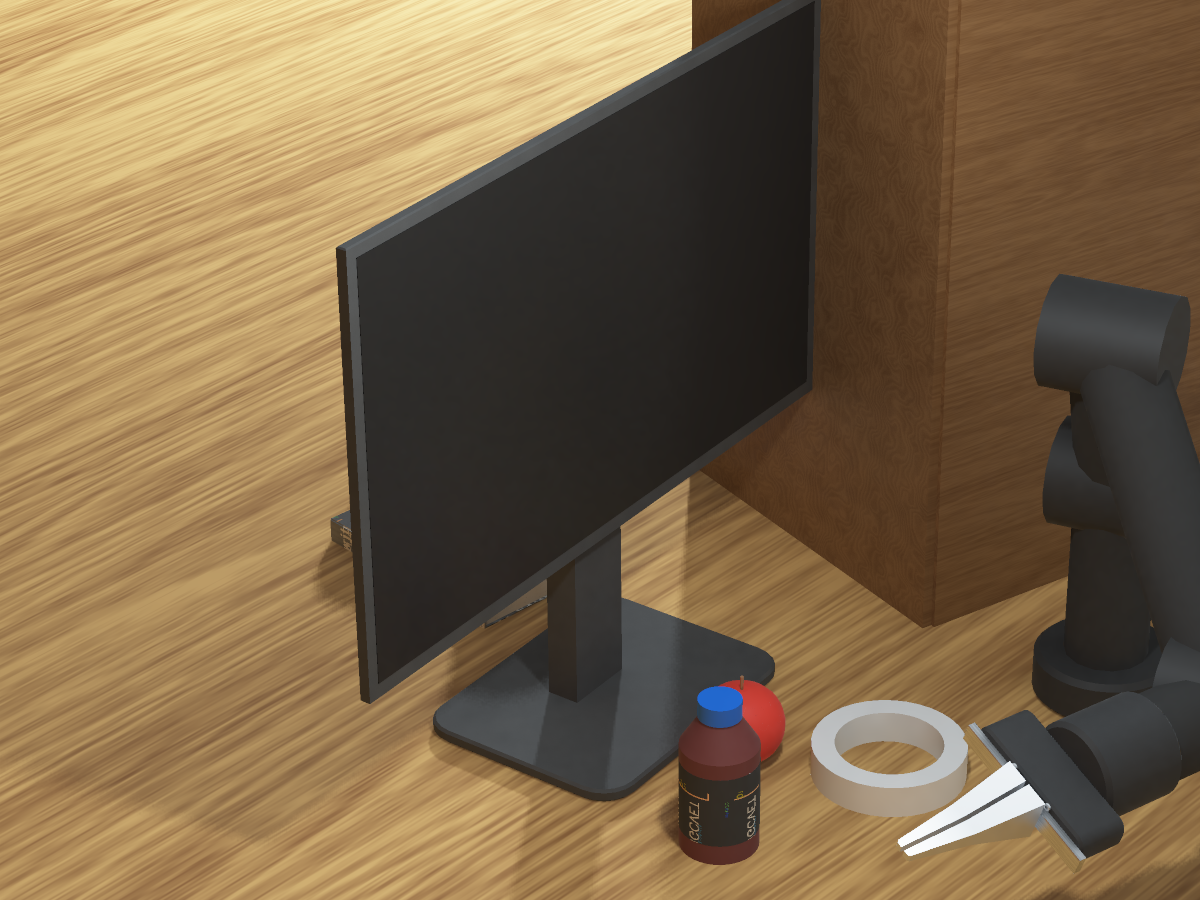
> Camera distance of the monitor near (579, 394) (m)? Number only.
2.26
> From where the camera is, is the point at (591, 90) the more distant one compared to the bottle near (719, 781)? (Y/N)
Y
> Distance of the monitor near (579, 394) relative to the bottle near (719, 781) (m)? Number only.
0.28
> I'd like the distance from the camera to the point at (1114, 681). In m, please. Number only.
2.36
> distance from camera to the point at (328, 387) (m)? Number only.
2.83
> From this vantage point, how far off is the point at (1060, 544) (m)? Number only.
2.53
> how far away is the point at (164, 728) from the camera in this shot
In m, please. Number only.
2.38
